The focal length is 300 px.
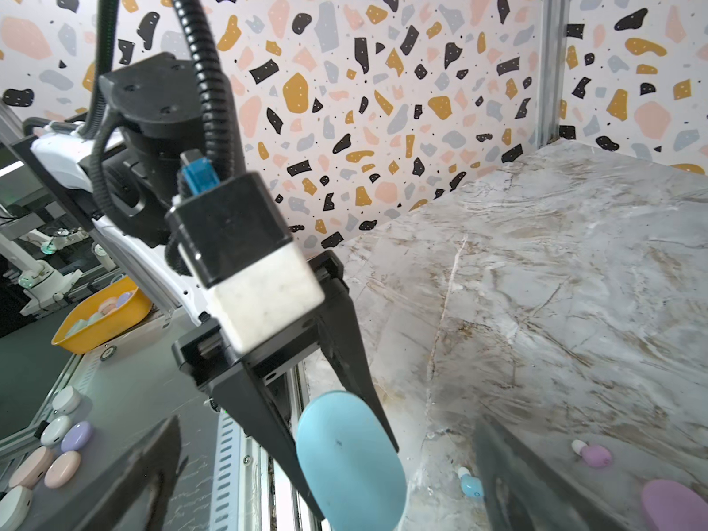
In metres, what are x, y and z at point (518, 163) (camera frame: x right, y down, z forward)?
(0.371, -0.218, 0.718)

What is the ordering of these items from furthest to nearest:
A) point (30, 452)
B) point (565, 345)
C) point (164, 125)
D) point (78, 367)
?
point (78, 367) → point (30, 452) → point (565, 345) → point (164, 125)

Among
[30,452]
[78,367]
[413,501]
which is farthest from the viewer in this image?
[78,367]

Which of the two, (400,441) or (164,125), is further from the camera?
(400,441)

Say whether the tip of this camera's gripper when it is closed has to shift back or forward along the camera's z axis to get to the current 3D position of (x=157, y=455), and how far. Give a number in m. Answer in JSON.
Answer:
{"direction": "back", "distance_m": 0.017}

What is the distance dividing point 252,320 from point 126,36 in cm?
64.8

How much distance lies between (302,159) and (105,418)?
24.06 inches

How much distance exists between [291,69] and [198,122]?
0.527 meters

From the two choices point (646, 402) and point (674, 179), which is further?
point (674, 179)

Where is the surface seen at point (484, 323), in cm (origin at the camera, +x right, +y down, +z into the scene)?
(18.2, 7.7, 44.3)

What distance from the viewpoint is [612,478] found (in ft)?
0.961

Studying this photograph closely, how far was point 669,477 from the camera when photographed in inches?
11.25

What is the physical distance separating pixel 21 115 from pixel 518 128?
3.365 feet

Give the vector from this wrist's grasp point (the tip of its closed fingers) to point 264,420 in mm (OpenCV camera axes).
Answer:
(-32, 19, 43)

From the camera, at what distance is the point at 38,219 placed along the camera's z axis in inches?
23.99

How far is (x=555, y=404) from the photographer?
34.7 cm

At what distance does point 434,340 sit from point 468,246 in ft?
0.673

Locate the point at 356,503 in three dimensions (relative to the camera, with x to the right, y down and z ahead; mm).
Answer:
(0, 95, 129)

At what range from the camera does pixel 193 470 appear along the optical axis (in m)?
0.399

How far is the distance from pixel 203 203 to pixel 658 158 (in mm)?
803

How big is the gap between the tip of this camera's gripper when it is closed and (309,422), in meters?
0.046

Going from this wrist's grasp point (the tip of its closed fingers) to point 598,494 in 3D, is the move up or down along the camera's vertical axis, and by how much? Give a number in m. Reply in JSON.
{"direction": "down", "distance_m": 0.140}

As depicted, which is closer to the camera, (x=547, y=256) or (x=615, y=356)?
(x=615, y=356)

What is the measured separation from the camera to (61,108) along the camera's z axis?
479 millimetres

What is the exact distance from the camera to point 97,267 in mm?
1024

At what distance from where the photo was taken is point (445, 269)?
543 mm

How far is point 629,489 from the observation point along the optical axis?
0.936 ft
